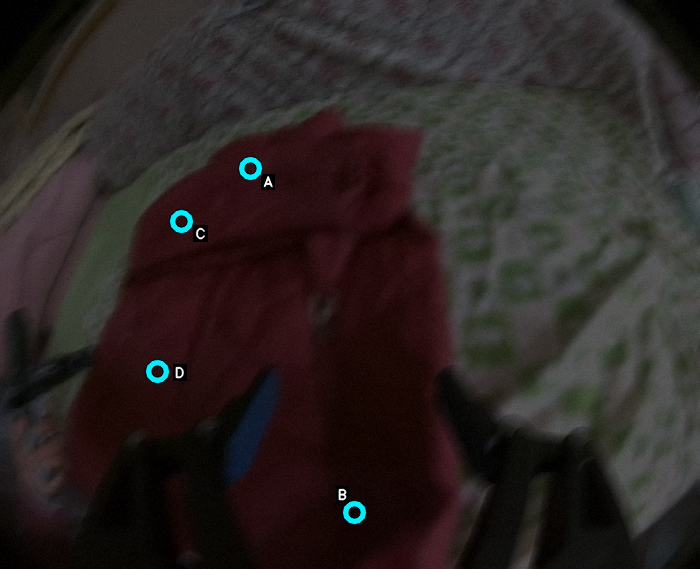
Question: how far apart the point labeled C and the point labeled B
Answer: 13.7 inches.

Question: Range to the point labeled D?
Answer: 8.7 inches.

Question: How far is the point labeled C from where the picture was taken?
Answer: 10.9 inches.

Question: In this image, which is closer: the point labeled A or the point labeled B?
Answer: The point labeled B.

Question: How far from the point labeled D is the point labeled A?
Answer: 9.7 inches.

